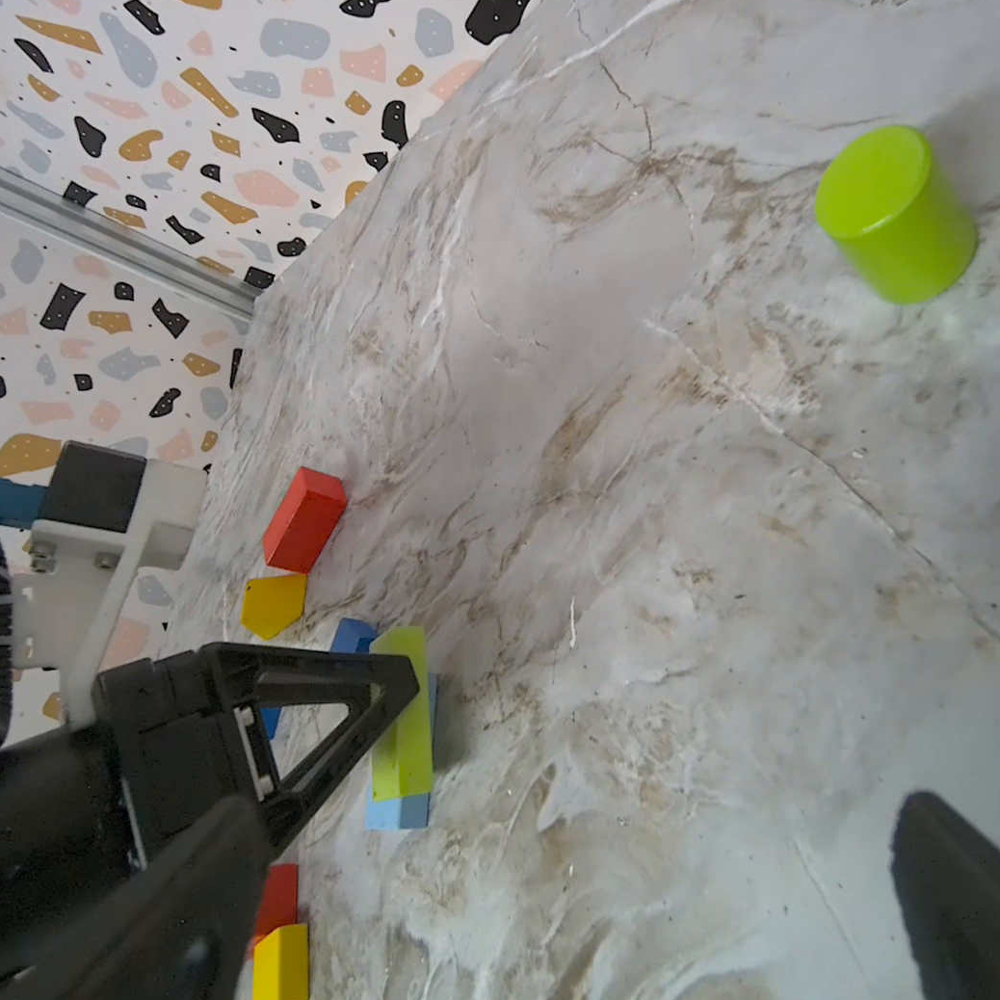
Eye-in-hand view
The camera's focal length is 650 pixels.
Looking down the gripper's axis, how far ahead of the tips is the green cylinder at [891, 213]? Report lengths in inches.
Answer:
That'd be 4 inches.
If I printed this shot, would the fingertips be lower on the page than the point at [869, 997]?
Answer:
No.
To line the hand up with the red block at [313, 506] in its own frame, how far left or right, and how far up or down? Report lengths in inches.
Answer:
To line the gripper up with the red block at [313, 506] in its own frame, it should move 7 inches left and 5 inches down.
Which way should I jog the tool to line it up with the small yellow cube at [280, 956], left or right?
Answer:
From what I can see, left.
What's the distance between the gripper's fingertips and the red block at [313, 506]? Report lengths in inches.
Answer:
Around 15 inches, I'd say.
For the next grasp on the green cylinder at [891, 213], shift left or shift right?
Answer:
It's right for the green cylinder at [891, 213].
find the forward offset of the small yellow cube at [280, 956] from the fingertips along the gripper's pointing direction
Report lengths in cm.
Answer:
Approximately 11 centimeters.
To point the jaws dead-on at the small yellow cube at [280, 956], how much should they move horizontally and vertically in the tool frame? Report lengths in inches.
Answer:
The gripper should go 5 inches left and 10 inches down.
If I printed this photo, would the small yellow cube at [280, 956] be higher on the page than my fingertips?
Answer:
No.
